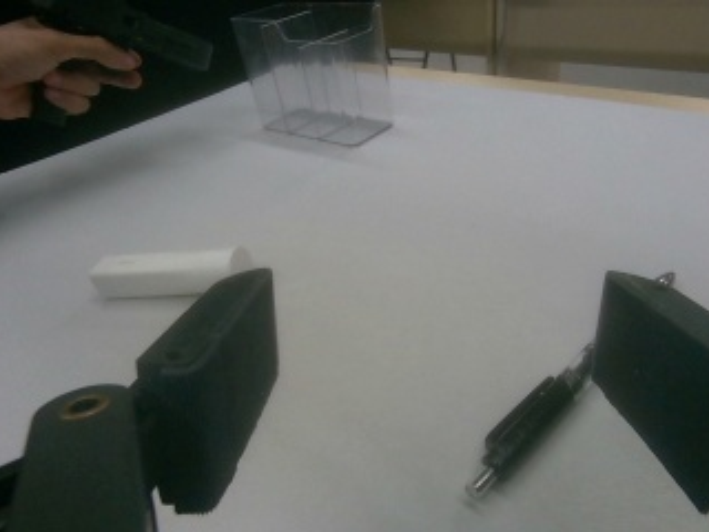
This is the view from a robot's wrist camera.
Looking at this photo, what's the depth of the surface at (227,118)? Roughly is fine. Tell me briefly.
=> 53 centimeters or so.
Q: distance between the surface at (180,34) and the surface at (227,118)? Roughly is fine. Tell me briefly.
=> Looks like 12 centimeters.
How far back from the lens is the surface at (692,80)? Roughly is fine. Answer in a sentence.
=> It's 148 centimeters away.
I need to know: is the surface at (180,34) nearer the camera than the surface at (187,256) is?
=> Nope
